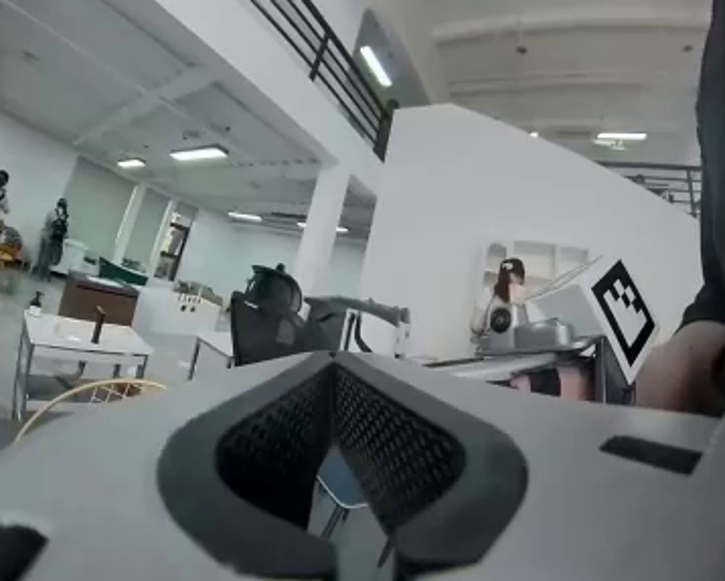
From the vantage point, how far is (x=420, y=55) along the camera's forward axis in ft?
13.15

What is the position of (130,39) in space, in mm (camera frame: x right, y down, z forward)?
(-1867, -1900, 1470)

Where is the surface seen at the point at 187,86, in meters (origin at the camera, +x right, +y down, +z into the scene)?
(-1.500, -1.677, 1.941)

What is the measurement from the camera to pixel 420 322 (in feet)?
10.16

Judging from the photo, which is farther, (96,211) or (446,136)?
(96,211)

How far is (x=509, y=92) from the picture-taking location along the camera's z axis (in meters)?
5.17

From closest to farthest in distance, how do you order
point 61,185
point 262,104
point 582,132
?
point 262,104 < point 61,185 < point 582,132

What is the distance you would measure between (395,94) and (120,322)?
18.453ft

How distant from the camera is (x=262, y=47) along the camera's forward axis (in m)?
1.62

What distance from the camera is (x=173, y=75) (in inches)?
77.56

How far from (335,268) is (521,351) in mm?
5106

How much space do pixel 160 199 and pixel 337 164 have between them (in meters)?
4.66

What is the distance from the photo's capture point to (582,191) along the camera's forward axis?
8.591 ft

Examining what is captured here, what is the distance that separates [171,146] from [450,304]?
14.384 feet

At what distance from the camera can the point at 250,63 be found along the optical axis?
1.58m

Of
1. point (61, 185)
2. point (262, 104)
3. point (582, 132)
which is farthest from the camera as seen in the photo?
point (582, 132)

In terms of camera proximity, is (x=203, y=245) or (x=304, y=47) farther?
(x=203, y=245)

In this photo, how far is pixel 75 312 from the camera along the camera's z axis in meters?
2.53

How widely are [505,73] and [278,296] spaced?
624.9cm

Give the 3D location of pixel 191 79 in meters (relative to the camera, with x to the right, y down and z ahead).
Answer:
(-1.446, -1.709, 1.905)

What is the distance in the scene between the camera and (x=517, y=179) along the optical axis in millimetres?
2876

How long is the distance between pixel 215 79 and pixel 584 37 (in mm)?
5764

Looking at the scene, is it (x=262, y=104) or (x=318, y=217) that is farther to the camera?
(x=318, y=217)
